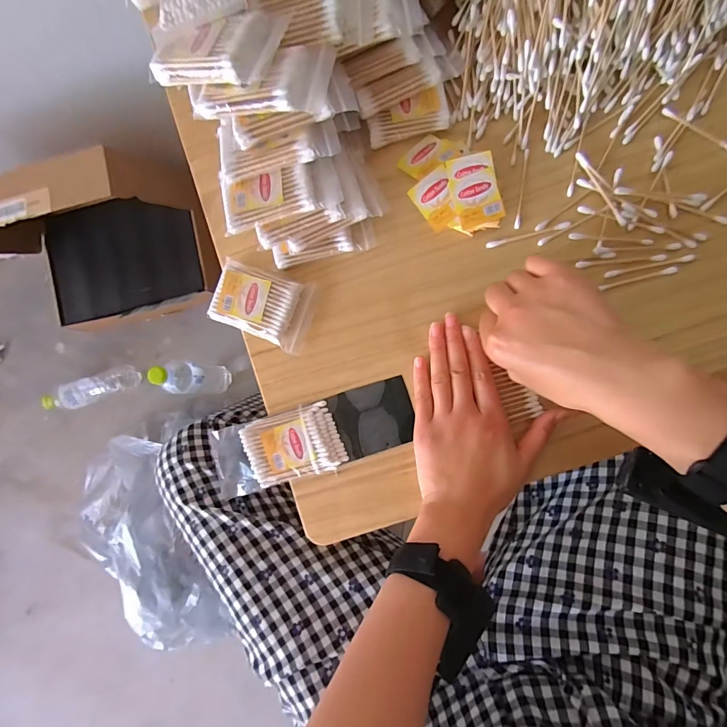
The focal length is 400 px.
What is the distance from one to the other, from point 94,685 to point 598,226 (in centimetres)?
143.3

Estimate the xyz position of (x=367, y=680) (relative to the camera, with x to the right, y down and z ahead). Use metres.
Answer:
(0.003, 0.190, 0.229)

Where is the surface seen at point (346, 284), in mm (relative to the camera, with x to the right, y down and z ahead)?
(-15, -71, 369)

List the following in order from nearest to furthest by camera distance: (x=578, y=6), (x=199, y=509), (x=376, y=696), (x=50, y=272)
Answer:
(x=376, y=696)
(x=578, y=6)
(x=199, y=509)
(x=50, y=272)

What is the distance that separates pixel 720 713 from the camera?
274 millimetres

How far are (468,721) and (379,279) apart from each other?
36.9 centimetres

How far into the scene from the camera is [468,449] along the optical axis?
31.5 centimetres

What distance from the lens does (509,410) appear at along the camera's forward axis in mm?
341

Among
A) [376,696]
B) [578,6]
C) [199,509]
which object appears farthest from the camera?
[199,509]

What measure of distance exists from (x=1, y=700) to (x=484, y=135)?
5.300 ft

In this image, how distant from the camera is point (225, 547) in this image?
39.7cm

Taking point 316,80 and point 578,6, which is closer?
point 316,80

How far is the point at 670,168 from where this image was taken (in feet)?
1.118

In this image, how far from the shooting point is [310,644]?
1.143ft

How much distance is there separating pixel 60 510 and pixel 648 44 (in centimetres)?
134.6

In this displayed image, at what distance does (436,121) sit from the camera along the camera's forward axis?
361 millimetres

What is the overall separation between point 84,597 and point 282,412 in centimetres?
101.7

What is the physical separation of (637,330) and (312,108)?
307mm

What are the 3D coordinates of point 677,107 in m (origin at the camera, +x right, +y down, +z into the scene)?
(0.270, -0.219, 0.343)

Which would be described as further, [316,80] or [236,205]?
[236,205]

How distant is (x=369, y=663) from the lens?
0.235m

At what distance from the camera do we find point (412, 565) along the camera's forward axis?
27.4 cm

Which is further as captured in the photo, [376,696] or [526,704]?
[526,704]
